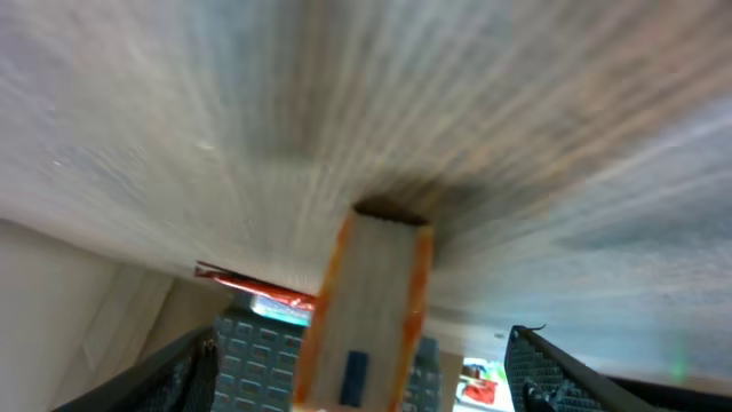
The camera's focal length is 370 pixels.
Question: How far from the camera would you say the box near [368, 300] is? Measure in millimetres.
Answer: Roughly 90 mm.

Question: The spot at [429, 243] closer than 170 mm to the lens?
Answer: Yes.

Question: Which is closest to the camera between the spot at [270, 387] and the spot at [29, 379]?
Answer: The spot at [270, 387].

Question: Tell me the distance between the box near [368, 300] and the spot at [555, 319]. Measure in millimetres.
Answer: Roughly 134 mm.

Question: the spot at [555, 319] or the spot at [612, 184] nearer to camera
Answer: The spot at [612, 184].

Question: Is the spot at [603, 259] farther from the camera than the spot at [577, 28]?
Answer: Yes.

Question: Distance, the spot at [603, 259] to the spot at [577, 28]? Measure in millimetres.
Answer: Roughly 74 mm.

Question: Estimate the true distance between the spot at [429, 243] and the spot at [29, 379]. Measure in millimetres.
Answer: Roughly 853 mm.

